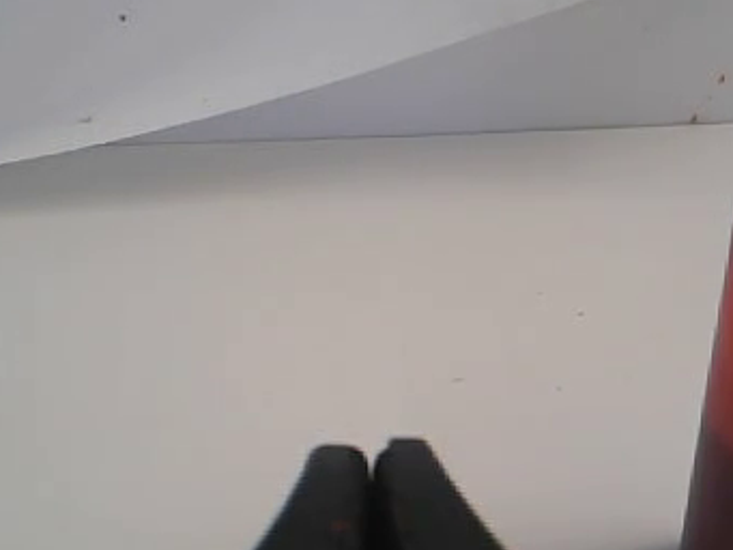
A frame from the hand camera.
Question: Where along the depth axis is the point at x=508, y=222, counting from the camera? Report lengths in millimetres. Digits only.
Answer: 564

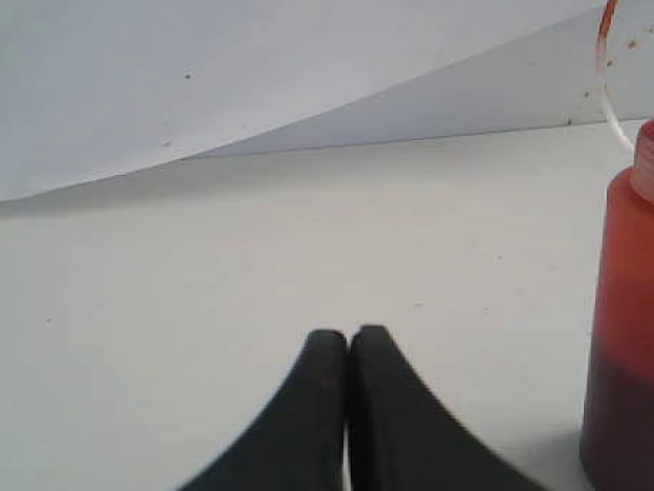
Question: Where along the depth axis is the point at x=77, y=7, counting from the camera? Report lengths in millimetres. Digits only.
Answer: 550

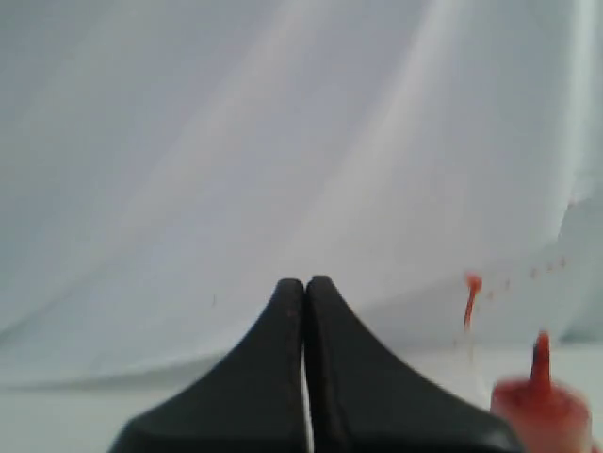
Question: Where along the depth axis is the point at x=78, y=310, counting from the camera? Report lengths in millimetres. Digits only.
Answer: 622

